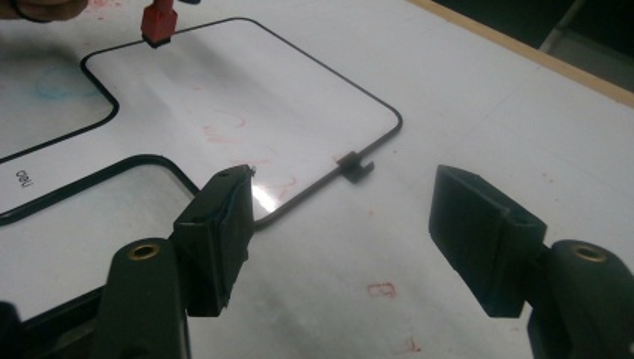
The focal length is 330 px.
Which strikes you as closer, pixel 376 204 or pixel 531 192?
pixel 376 204

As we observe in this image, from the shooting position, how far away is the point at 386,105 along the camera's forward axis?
0.26 m

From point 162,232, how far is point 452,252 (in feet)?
0.45

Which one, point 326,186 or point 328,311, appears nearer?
point 328,311

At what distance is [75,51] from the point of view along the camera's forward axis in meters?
0.25

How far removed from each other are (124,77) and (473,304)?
268 millimetres

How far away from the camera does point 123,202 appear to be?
0.560 feet

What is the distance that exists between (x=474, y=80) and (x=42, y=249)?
35.2cm

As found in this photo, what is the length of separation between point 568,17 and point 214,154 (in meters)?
1.67

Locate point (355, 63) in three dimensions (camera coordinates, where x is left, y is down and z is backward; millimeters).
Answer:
(-36, -108, -303)

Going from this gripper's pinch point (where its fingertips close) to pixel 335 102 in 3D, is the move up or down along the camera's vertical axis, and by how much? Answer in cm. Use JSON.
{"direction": "up", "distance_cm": 6.6}

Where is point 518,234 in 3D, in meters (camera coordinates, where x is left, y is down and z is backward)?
(-0.044, 0.012, -0.071)

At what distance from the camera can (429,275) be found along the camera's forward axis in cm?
16.9

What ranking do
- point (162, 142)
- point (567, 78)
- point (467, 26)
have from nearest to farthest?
point (162, 142) → point (567, 78) → point (467, 26)

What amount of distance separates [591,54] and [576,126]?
1.43m

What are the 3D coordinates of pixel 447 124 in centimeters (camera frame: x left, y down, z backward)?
(-10.5, -4.4, -26.0)

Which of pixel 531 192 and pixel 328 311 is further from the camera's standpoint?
pixel 531 192

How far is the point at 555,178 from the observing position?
0.778ft

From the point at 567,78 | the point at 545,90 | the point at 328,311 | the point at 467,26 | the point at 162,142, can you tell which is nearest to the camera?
the point at 328,311

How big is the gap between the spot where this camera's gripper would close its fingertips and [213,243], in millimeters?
53

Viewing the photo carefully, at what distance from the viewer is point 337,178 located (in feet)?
0.67

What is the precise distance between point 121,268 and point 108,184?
139mm

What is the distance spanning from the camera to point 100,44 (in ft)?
0.87

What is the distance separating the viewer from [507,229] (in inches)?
2.84

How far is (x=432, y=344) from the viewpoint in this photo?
147mm

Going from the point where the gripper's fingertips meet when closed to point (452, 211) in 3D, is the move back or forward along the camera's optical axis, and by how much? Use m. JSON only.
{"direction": "back", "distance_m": 0.021}

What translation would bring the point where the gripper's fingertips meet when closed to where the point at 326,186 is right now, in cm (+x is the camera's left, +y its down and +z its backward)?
(0.3, -0.2, -8.6)
